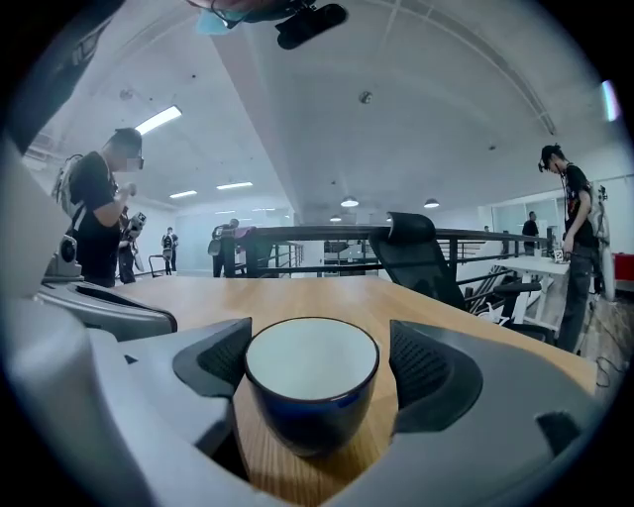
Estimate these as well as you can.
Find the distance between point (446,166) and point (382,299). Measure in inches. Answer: Approx. 199.2 in
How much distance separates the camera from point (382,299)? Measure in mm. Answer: Approx. 394 mm
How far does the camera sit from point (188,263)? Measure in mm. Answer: Approx. 4709 mm
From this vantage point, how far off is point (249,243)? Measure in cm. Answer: Approx. 81.0 cm
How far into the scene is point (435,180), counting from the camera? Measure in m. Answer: Approx. 3.815 m
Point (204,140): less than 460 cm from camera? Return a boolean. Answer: True
